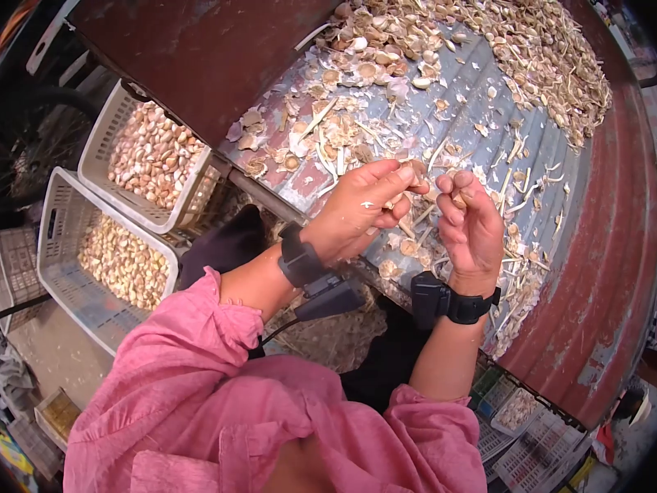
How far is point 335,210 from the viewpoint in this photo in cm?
22.2

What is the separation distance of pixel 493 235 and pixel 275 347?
1.840 ft

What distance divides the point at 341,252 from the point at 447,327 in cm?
15.7

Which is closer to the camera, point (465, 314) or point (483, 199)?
point (483, 199)

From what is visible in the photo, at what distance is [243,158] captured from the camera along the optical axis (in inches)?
11.43

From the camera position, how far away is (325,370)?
407 mm

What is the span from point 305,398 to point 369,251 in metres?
0.193

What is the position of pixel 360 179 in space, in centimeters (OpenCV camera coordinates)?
(3.1, -6.4, 23.4)

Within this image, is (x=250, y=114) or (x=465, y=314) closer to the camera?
(x=465, y=314)

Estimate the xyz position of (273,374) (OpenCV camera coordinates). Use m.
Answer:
(-0.086, 0.202, 0.354)

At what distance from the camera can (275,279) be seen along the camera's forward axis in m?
0.229

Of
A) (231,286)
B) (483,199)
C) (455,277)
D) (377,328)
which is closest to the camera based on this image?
(483,199)

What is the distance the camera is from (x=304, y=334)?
1.991 ft

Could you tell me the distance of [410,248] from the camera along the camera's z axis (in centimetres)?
31.8

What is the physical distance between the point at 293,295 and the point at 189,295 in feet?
0.358

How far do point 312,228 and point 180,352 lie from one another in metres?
0.172

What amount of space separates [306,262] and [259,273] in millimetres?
48

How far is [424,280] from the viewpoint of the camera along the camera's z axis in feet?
0.885

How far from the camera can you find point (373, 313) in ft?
2.206

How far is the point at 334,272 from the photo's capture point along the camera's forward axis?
0.830 ft

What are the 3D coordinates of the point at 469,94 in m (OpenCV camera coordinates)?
(0.250, -0.265, 0.332)

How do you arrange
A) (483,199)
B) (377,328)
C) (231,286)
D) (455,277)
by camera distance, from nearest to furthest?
(483,199) < (231,286) < (455,277) < (377,328)
